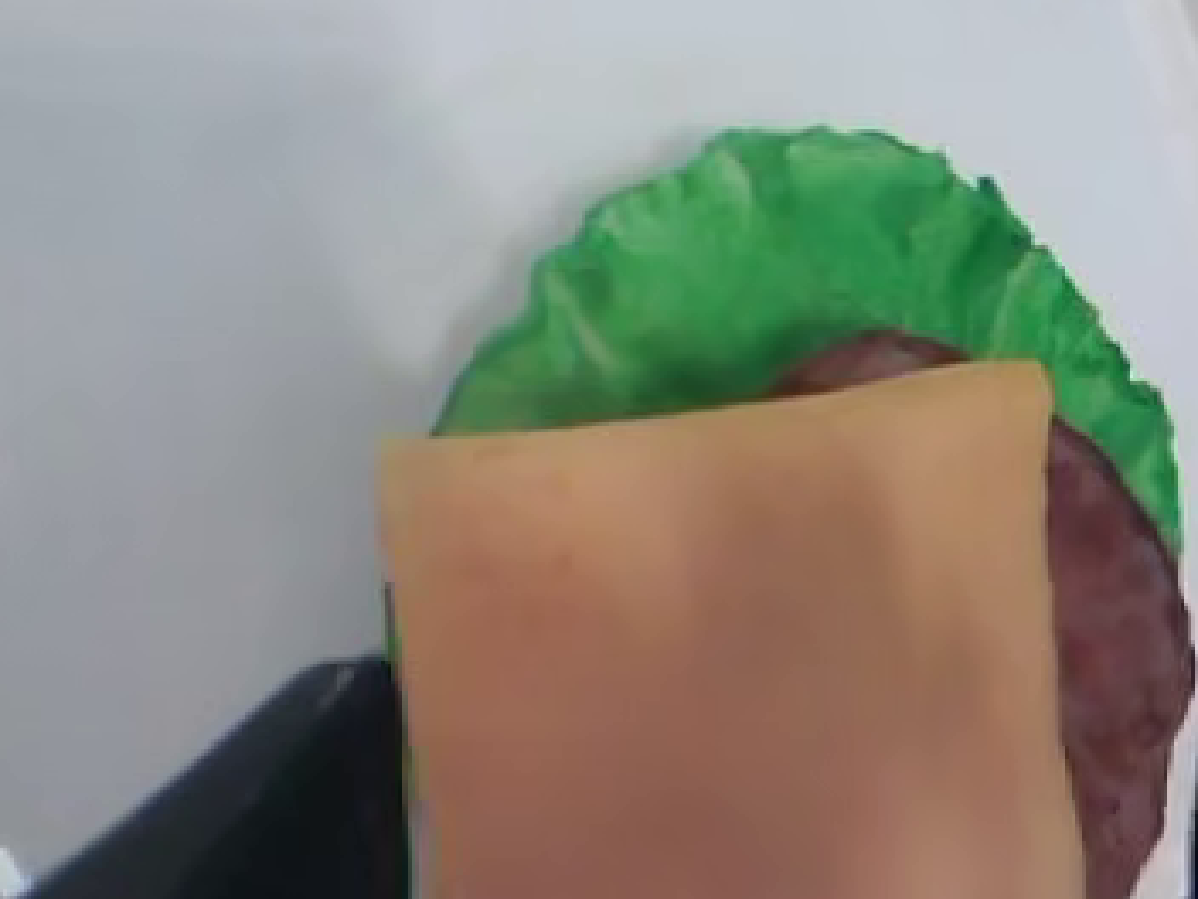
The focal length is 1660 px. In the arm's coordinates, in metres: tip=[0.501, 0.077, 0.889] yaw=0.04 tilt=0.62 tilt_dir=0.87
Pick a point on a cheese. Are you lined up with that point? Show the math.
Cheese: pixel (740, 778)
Spot straight below the gripper: (611, 670)
Gap right in the picture ≈ 0.014 m
Gap up in the picture ≈ -0.012 m
Picture right, in the arm's axes = (cos(yaw), sin(yaw)) = (cos(0.04), sin(0.04)) = (0.999, 0.040)
Picture up, in the arm's axes = (-sin(yaw), cos(yaw)) = (-0.040, 0.999)
Move = gap right × picture right + gap up × picture up = 0.014 × (0.999, 0.040) + (-0.012) × (-0.040, 0.999) = (0.014, -0.011) m
Goal = tip + move = (0.501, 0.077) + (0.014, -0.011) = (0.515, 0.066) m
Length of the move = √(0.014² + (-0.011)²) = 0.018 m
Lined up (within 0.02 m)? 0.018 < 0.02, so yes
